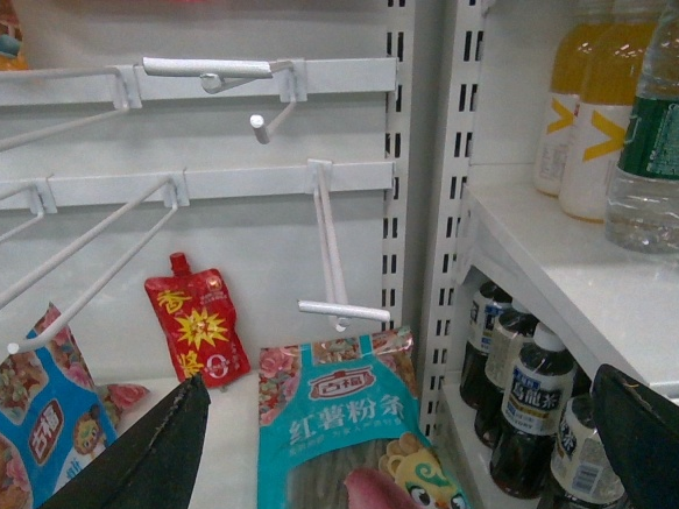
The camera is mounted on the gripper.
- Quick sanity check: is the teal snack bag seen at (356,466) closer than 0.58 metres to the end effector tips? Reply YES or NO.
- YES
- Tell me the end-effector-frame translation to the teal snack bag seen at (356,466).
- left by 0.007 metres / down by 0.291 metres / forward by 0.219 metres
